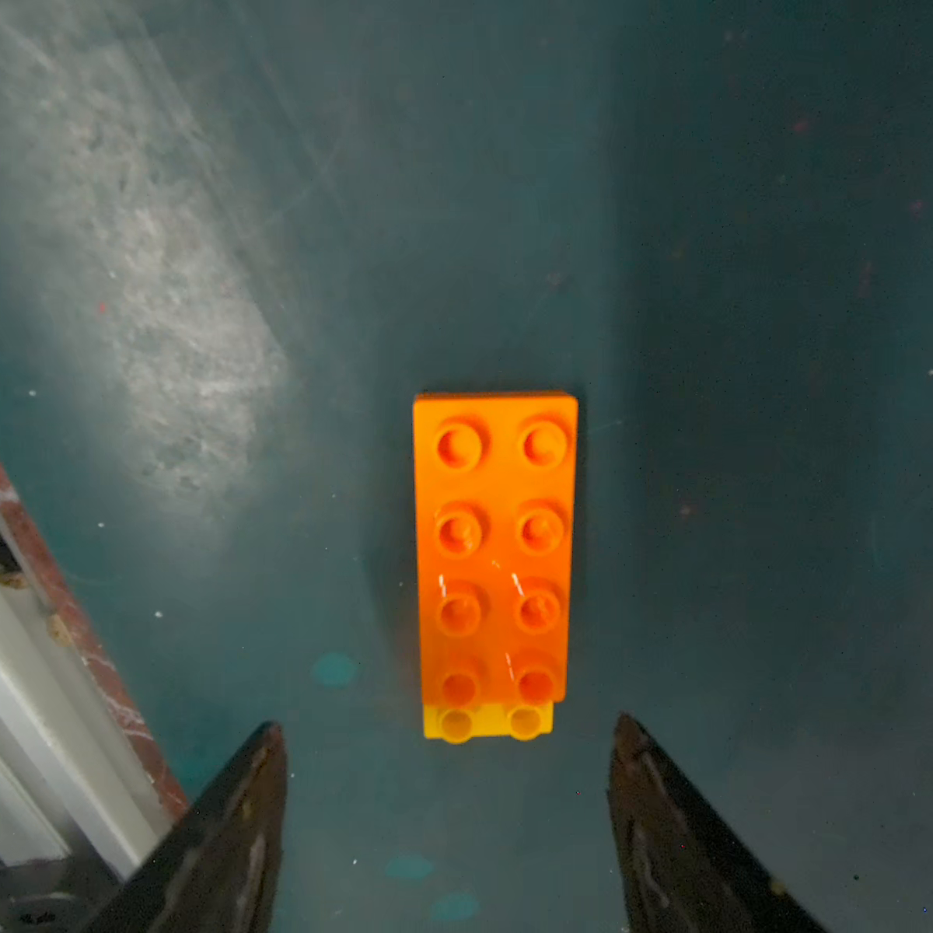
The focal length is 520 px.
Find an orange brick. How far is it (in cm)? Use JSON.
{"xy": [494, 550], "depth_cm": 11.0}
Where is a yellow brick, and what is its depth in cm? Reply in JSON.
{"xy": [488, 721], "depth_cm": 12.0}
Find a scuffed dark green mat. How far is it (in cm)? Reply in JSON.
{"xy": [809, 323], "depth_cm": 10.8}
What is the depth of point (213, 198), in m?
0.094
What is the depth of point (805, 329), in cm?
10.9
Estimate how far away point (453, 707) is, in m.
0.117
